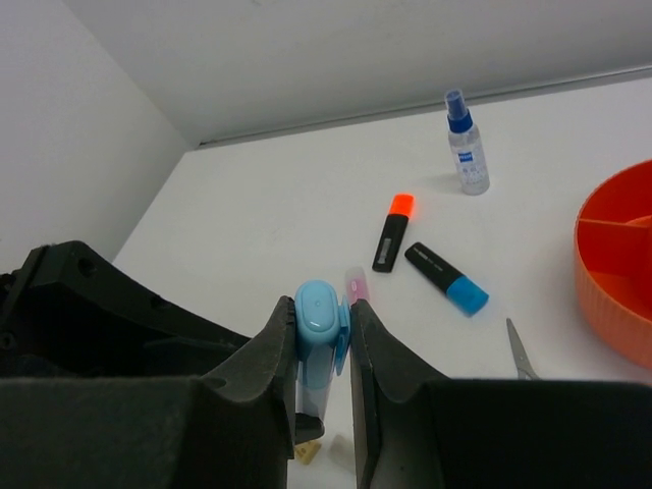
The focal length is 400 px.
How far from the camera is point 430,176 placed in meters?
0.512

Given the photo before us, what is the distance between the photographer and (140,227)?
0.756 m

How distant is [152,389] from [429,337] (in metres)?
0.377

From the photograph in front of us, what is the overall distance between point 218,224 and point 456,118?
1.349 ft

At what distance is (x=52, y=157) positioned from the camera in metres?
0.725

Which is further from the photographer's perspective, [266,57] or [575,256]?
[266,57]

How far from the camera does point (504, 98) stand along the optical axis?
1.795 ft

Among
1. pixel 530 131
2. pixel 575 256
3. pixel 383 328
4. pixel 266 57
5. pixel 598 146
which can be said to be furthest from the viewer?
pixel 266 57

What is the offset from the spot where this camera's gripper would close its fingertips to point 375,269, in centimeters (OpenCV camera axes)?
(5.2, 0.1, 30.6)

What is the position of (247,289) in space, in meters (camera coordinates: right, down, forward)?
(-0.112, 0.056, 0.535)

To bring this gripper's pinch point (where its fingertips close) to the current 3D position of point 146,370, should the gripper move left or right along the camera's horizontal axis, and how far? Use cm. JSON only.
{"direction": "left", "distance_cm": 8.0}

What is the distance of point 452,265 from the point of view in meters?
0.424

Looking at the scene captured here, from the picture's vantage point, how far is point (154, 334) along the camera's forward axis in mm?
163

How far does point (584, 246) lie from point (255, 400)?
316 millimetres

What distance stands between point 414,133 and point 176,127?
61.9 cm

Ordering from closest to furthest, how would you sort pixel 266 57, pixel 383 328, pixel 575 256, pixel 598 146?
pixel 383 328
pixel 575 256
pixel 598 146
pixel 266 57

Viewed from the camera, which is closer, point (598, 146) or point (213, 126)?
point (598, 146)

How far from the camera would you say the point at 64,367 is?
14.3cm

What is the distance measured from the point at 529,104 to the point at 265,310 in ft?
1.397

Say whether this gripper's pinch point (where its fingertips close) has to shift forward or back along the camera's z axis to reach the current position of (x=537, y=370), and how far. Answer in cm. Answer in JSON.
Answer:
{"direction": "forward", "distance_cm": 18.3}

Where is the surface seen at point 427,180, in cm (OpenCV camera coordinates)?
(12.2, -8.5, 51.0)

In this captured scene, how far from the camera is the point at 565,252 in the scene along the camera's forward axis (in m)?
0.379

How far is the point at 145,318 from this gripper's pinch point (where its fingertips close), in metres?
0.074

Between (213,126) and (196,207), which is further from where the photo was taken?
(213,126)

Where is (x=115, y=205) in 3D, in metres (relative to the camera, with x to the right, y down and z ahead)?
(-0.448, -0.088, 0.827)

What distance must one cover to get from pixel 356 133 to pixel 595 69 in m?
0.336

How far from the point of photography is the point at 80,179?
2.517 feet
